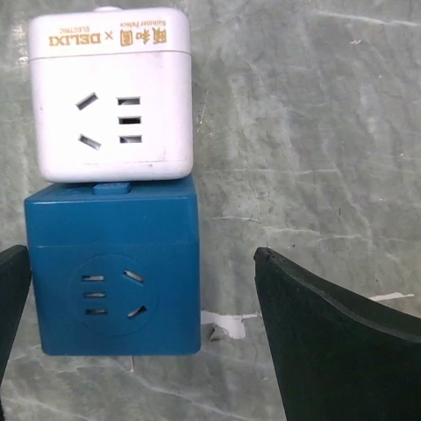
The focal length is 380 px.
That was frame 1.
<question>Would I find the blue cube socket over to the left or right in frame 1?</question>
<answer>Left.</answer>
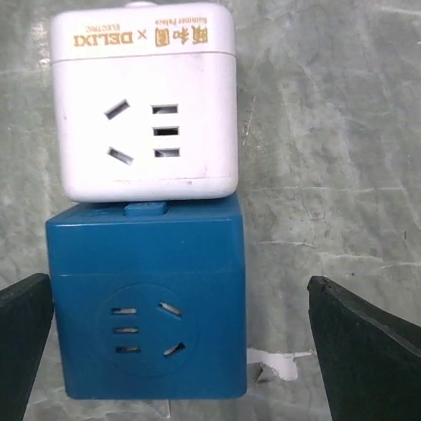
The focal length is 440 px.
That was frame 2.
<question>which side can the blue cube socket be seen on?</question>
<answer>Left.</answer>
